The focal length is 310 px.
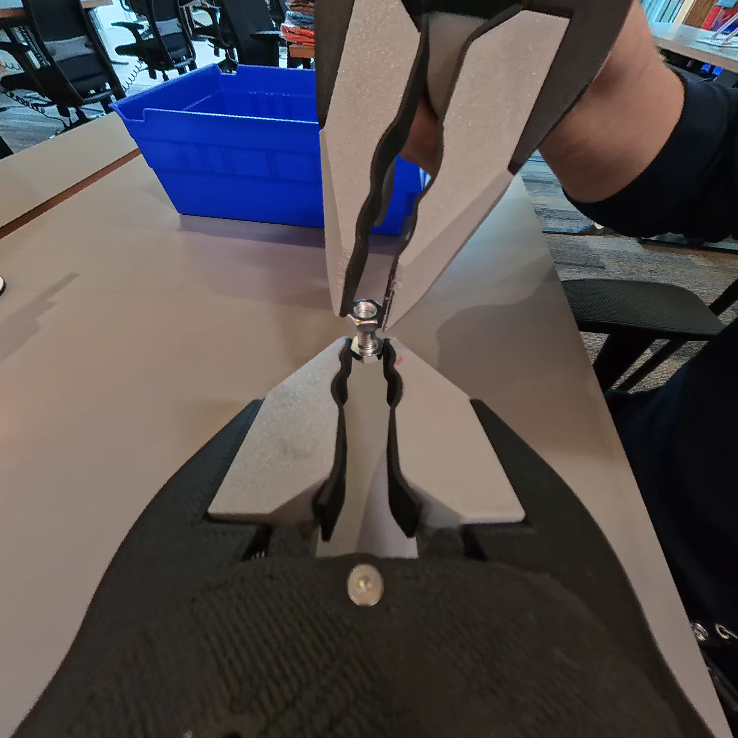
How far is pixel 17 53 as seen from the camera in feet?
5.831

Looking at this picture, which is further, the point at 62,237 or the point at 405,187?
the point at 62,237

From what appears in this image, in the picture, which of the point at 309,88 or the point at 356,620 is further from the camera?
the point at 309,88

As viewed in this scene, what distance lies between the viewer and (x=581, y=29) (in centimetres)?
8.6

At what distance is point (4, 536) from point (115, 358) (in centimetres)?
12.0

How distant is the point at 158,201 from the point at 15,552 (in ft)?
1.266

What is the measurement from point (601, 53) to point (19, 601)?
307mm

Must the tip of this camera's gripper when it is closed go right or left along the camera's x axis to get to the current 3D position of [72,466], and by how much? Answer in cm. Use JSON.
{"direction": "left", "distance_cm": 17.6}

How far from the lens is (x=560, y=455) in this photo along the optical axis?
0.196m

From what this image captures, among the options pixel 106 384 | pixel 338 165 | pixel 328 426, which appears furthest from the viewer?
pixel 106 384

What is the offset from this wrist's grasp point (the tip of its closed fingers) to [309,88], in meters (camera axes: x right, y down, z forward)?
(-0.078, -0.357, 0.257)

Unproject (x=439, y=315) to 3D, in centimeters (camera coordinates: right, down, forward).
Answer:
(6.2, -4.7, 27.2)

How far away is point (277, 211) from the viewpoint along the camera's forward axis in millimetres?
346

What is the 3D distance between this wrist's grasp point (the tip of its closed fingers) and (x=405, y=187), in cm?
22.3

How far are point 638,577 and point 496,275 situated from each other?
0.253 metres

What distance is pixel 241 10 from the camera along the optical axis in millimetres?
1584

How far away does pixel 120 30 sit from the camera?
3.072 metres

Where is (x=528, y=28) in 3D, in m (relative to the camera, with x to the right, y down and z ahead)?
(0.046, -0.098, 0.089)

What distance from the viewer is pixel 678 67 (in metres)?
1.700

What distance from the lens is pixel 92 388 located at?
217mm

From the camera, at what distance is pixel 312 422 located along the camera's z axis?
3.42 inches

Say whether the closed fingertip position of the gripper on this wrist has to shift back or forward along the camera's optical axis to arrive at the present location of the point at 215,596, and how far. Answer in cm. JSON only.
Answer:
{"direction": "back", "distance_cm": 10.4}

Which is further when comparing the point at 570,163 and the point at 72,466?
the point at 570,163

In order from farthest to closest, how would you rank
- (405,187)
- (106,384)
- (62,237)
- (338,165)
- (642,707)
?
1. (62,237)
2. (405,187)
3. (106,384)
4. (338,165)
5. (642,707)

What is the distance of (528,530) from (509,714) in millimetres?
29

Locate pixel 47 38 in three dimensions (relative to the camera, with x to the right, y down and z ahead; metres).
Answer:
(-1.888, -1.942, 1.820)

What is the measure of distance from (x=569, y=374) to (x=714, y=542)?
149mm
